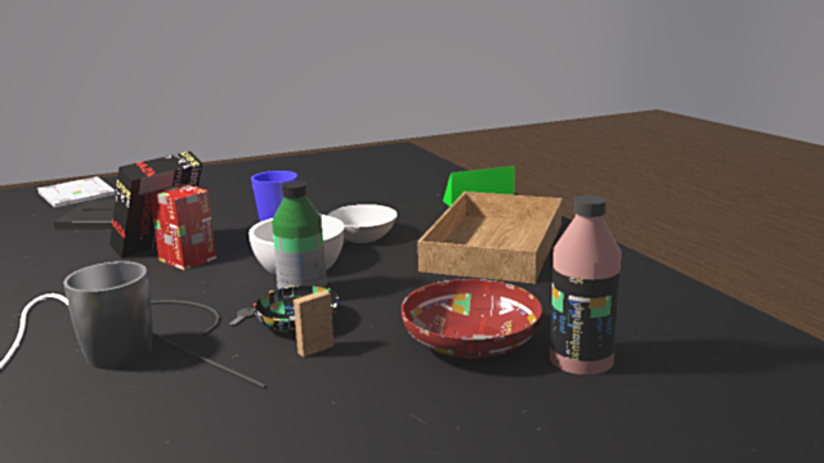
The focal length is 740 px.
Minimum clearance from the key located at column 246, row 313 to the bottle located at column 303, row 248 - 4.0cm
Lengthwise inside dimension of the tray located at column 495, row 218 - 24.0cm
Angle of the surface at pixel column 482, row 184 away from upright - 0°
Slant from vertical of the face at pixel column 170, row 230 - 0°
